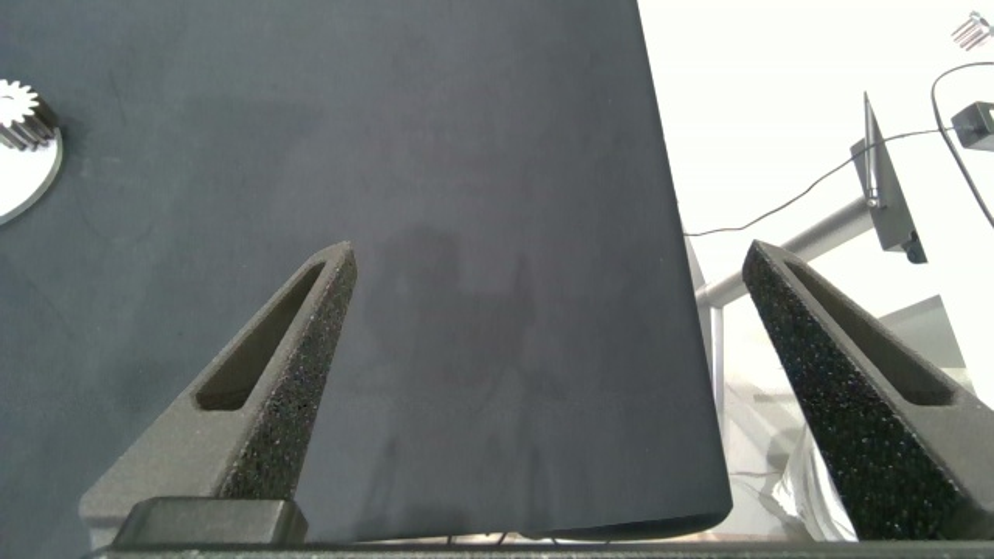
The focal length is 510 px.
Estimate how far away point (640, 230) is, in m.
0.465
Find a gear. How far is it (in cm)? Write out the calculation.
Position in the image: (28, 121)
Endpoints: (28, 86), (28, 146)
Span in the image = 146 - 86 = 60 px
Actual span ≈ 4.4 cm
Distance from the camera = focal length × actual span / span in the image = 510 × 4.4 / 60 = 37.4 cm
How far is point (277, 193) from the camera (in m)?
0.410
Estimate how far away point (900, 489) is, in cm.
7.5
